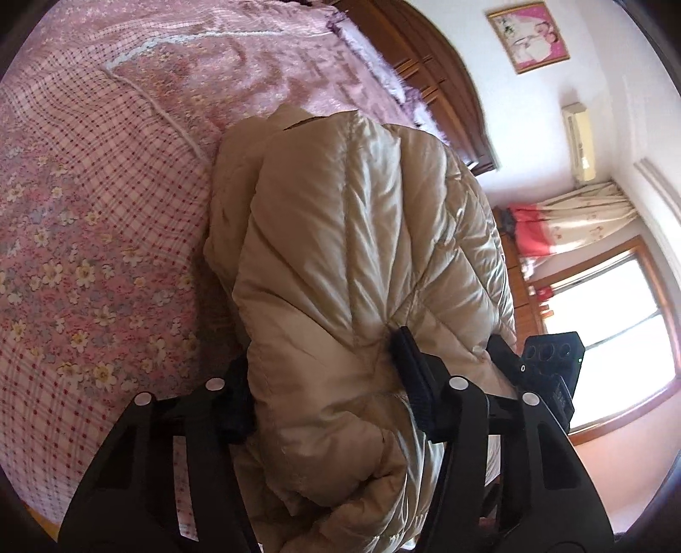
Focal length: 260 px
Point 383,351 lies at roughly 0.10 metres from the camera.
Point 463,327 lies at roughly 0.12 metres from the camera.
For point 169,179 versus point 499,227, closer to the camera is point 169,179.
